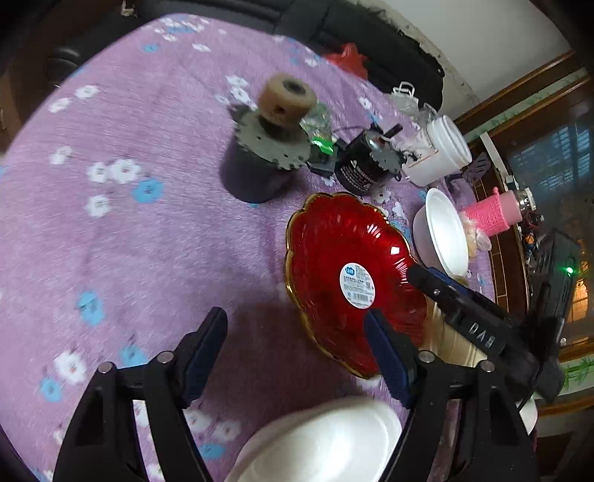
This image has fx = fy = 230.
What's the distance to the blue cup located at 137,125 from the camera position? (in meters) I'd need a view that shows the blue cup, and this one doesn't.
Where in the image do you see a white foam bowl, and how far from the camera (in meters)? 323,441, 0.100 m
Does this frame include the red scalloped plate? Yep
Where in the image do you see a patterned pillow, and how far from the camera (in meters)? I can't spot any patterned pillow.
